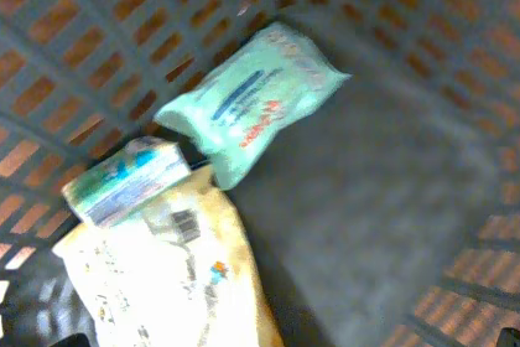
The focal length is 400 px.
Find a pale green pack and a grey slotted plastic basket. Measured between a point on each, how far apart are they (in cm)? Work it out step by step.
Pale green pack: pixel (266, 88), depth: about 27.9 cm
Grey slotted plastic basket: pixel (43, 68), depth: about 19.7 cm
Offset across the image: about 10.5 cm
Depth offset = 27.9 - 19.7 = 8.2 cm
Total distance = sqrt(offset across the image^2 + depth offset^2) = sqrt(10.5^2 + 8.2^2) = 13.3 cm
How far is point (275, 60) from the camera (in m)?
0.283
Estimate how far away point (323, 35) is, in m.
0.328
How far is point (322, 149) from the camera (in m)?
0.313
